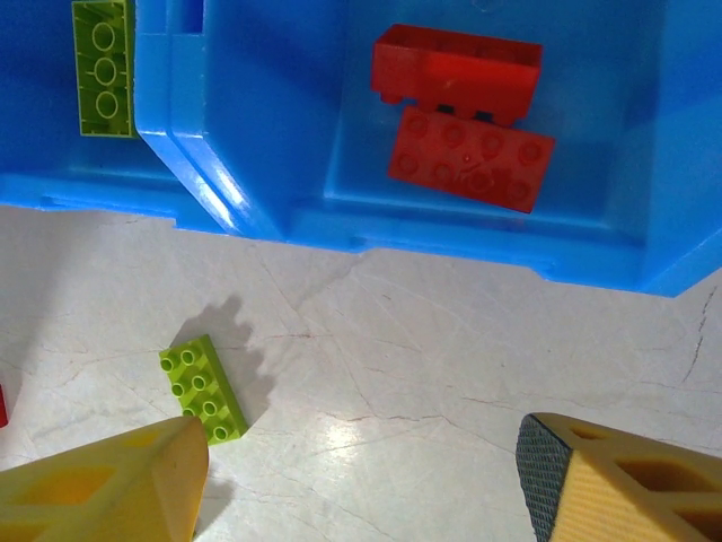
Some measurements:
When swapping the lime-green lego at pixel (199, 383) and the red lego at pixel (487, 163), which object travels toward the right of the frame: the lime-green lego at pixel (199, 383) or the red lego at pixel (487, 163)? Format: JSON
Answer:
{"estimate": "the lime-green lego"}
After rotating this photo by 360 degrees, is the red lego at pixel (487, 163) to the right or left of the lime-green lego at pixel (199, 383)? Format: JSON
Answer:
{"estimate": "right"}
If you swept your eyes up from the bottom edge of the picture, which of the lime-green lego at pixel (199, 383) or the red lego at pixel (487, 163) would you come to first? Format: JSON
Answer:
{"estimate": "the lime-green lego"}
